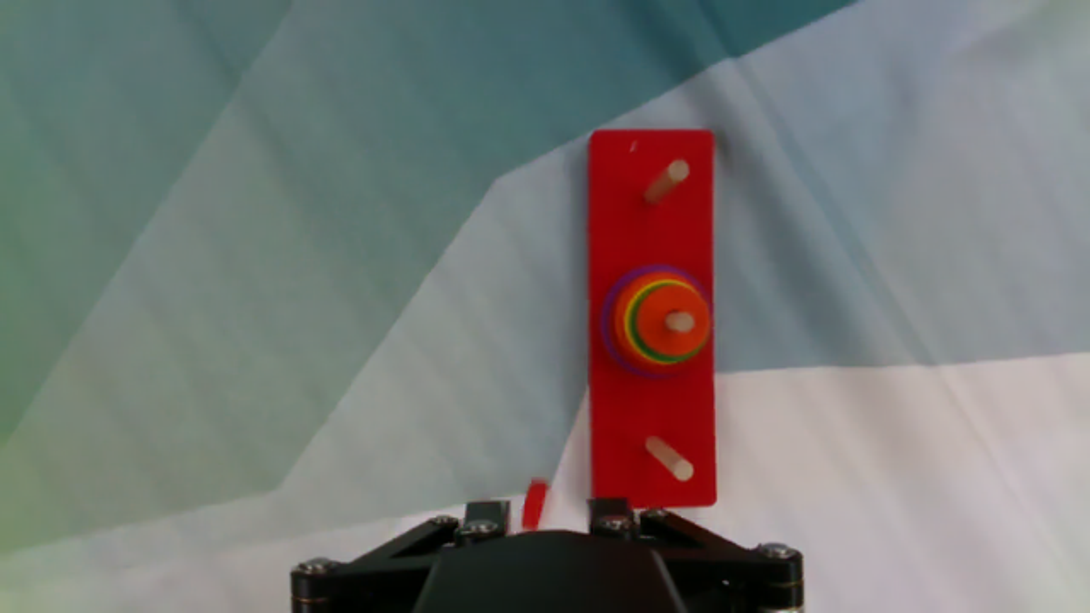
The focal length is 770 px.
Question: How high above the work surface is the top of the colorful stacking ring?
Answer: 63 mm

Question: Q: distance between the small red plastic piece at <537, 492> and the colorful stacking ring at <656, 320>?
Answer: 103 mm

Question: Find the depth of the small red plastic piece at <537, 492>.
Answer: 362 mm

